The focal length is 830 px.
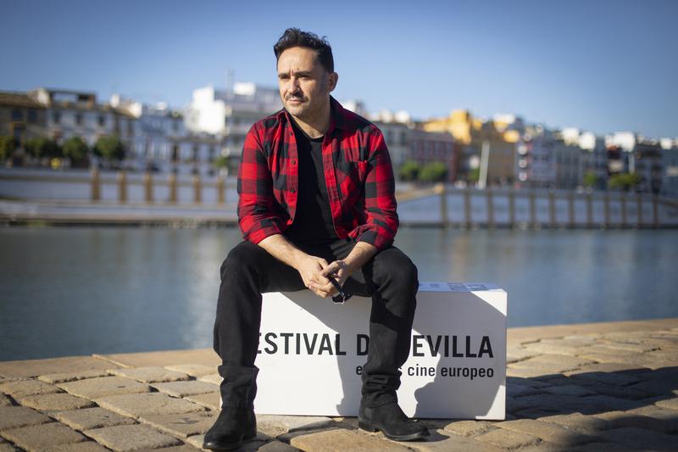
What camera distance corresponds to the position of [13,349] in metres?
6.48

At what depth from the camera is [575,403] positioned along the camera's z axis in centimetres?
275

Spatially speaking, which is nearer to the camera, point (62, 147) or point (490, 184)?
point (62, 147)

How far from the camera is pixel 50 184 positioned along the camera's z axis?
4431 centimetres

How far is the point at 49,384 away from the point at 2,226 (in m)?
36.1

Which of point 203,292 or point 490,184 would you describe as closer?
point 203,292

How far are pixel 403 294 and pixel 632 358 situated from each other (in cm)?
184

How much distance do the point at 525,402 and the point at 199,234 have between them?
33705 millimetres

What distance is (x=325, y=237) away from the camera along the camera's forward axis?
2562 millimetres

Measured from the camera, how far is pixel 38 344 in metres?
6.97

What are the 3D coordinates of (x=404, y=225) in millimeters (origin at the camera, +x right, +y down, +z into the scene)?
(4103, -53, 51562)

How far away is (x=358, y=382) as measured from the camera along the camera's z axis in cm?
254

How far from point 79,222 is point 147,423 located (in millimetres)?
39835

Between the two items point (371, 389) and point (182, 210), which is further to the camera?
point (182, 210)

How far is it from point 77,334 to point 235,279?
6135 millimetres

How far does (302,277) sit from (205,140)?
58467 mm

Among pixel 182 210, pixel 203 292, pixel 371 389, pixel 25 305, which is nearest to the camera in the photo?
pixel 371 389

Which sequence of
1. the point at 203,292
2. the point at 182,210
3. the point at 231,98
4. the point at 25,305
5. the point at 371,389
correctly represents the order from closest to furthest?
the point at 371,389
the point at 25,305
the point at 203,292
the point at 182,210
the point at 231,98

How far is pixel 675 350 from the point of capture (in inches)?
158

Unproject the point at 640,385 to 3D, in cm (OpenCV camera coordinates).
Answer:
(112, 59, 308)

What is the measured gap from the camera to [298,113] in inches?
98.9

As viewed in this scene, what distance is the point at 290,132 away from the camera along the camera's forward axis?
2.51 metres

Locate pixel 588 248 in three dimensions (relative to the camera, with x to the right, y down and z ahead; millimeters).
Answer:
(9941, 878, 32875)
